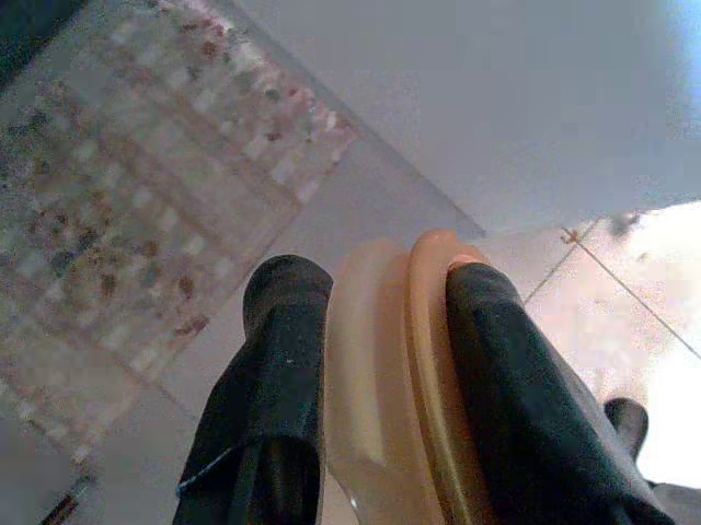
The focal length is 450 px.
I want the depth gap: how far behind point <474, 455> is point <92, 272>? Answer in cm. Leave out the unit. 56.8
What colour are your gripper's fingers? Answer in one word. Black
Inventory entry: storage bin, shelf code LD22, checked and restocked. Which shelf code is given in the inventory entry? LD22
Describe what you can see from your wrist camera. Two dark gripper fingers are closed around smooth, rounded items, one beige and one orange-tan, that look like plastic bowls or lids. Below is a pale tiled floor with a patterned rug or mat on the left. A plain light grey surface fills the upper right, and bright light falls on the tiles at the right.
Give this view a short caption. Gripper holding beige and orange plastic items
